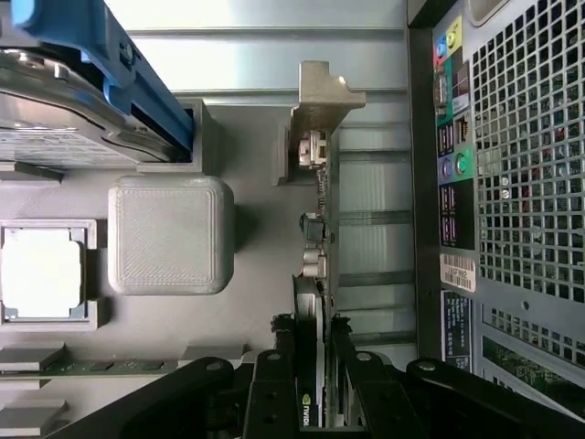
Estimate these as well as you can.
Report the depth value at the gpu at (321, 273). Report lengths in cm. The camera is separated from the gpu at (321, 273) by 15.2 cm.
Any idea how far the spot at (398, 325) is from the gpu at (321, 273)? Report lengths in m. The spot at (398, 325) and the gpu at (321, 273) sit about 0.107 m from each other.
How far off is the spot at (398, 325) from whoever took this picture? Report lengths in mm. Measured from the camera, the spot at (398, 325) is 231 mm away.
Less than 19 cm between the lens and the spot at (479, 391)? yes
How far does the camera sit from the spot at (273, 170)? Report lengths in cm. The estimated depth of the spot at (273, 170) from the camera is 21.8 cm.
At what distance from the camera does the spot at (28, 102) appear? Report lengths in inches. The camera sees the spot at (28, 102) at a depth of 3.6 in.
